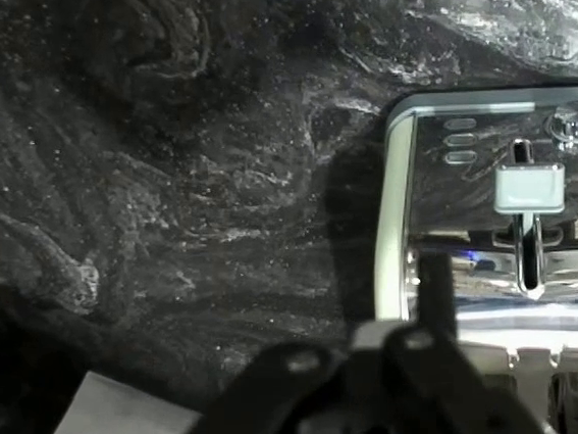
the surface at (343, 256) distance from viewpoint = 20.7 inches
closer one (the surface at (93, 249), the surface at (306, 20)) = The surface at (306, 20)
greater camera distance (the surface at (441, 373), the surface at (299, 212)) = The surface at (299, 212)
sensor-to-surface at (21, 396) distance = 25.9 inches
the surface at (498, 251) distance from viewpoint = 13.1 inches
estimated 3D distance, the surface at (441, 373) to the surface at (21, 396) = 23.9 inches
